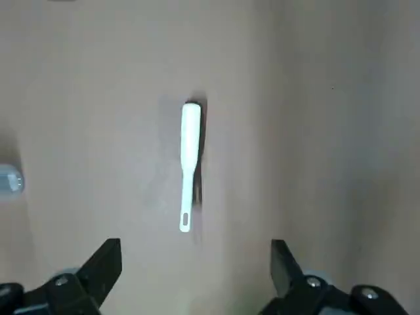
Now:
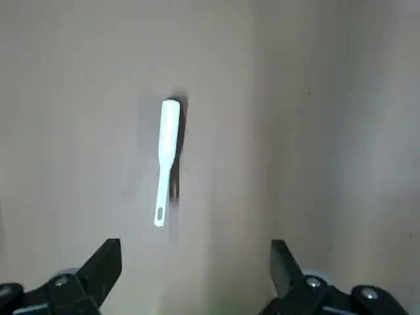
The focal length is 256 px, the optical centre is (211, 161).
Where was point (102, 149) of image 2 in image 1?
[124, 156]
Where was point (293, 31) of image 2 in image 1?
[314, 24]
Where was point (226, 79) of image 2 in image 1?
[245, 79]
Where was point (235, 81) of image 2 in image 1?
[255, 80]
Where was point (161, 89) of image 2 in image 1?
[180, 93]
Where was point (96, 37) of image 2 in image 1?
[112, 44]
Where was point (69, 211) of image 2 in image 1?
[94, 219]
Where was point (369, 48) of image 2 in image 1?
[398, 36]
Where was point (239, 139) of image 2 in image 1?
[262, 139]
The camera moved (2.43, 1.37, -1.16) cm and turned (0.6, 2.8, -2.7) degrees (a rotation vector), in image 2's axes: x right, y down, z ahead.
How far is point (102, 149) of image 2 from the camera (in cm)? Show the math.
Same point in image 1: (124, 156)
Lens distortion: small
Corrected for the turn = (124, 156) rotated by (-0.6, -2.8, 2.7) degrees = (110, 154)
Parallax in x = 110 - 102 = 8 px, too small to triangulate
Depth by eye: about 62.0 cm
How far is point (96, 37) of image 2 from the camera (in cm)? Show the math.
Same point in image 1: (112, 44)
Lens distortion: small
Corrected for the turn = (112, 44) rotated by (-0.6, -2.8, 2.7) degrees = (104, 40)
Parallax in x = 104 - 96 = 8 px, too small to triangulate
Depth by eye: about 57.9 cm
